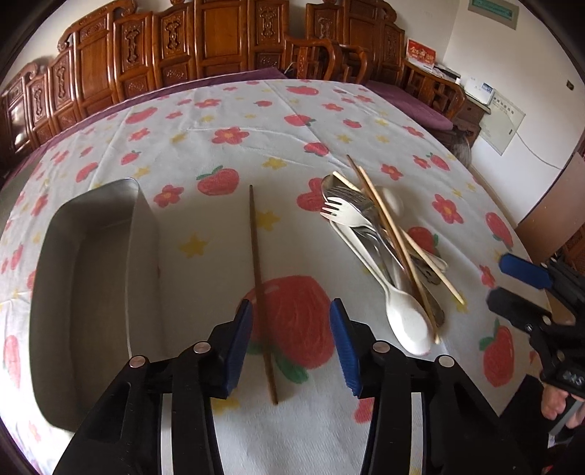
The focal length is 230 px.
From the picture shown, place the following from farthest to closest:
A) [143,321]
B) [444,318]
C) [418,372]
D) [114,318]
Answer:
[444,318] → [114,318] → [143,321] → [418,372]

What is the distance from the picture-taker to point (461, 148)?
3.884 ft

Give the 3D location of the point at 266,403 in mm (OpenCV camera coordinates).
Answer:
(-18, 107, 129)

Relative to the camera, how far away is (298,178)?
0.829 ft

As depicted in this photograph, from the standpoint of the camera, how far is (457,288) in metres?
0.193

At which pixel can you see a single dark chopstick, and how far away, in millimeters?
(260, 289), 176 millimeters

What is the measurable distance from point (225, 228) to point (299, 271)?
0.080 m

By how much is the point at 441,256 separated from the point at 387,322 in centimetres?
11.3

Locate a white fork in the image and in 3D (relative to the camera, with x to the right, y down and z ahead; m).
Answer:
(342, 213), at (0.047, -0.032, 0.205)

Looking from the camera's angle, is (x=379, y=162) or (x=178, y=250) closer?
(x=178, y=250)

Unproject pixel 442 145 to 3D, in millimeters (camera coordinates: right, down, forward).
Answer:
(341, -232, 385)

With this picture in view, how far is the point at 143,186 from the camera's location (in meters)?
0.227

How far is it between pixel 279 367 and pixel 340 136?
32.9 centimetres

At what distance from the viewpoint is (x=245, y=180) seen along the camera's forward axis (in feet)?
0.794

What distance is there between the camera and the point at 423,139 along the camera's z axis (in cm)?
38.0

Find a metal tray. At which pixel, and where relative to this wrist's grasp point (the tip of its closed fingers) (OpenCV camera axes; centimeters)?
[143, 234], offset (-11.8, -4.6, 2.0)

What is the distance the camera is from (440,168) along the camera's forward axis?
0.321m

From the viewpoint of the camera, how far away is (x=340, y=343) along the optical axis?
9.4 cm

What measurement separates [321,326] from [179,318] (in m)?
0.112

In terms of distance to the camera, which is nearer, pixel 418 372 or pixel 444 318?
pixel 418 372
